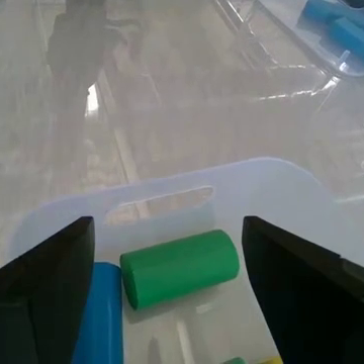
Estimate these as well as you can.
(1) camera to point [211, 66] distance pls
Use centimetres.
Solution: 34.3 cm.
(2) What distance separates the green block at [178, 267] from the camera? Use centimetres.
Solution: 17.3 cm.
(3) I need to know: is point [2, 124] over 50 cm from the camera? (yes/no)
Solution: No.
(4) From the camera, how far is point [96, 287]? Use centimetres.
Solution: 15.4 cm.
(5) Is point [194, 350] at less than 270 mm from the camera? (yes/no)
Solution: Yes.
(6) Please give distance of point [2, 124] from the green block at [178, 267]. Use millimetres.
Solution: 175 mm.
